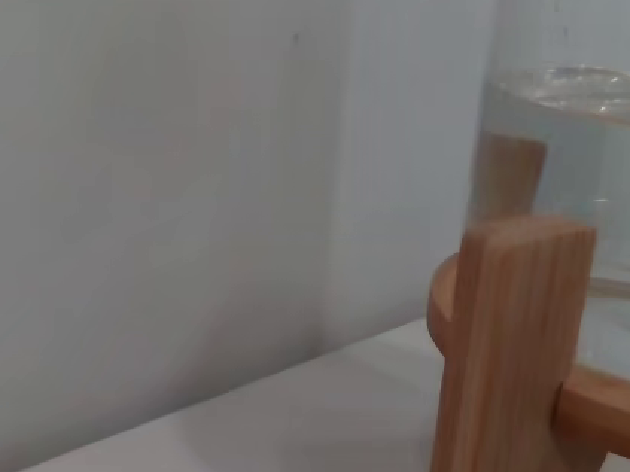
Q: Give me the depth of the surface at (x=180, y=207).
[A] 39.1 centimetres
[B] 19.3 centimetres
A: A
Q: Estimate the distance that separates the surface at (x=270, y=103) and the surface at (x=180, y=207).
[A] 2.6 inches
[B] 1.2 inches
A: A
